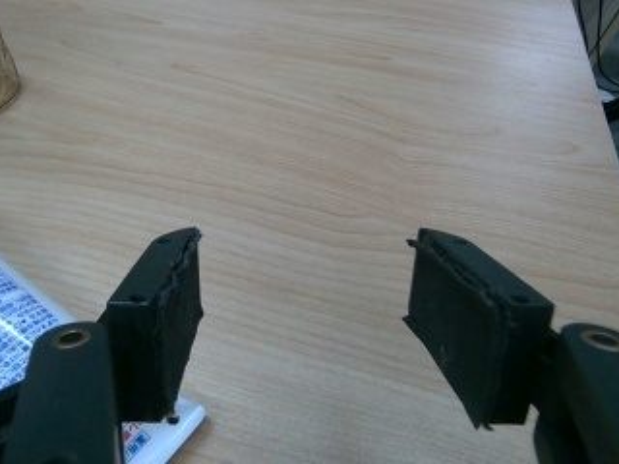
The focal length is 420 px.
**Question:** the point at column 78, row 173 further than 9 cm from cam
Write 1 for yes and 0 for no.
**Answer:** 1

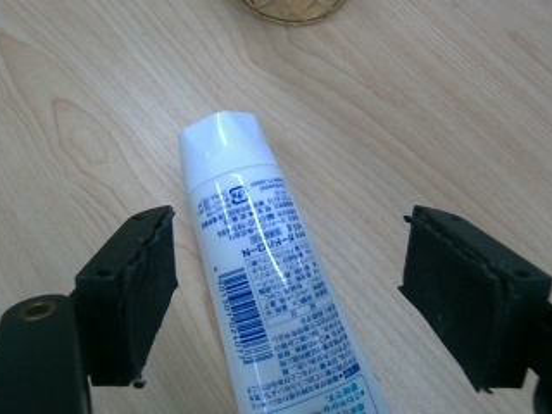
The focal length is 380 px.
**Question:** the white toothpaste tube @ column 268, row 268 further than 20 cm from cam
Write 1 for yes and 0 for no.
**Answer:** 0

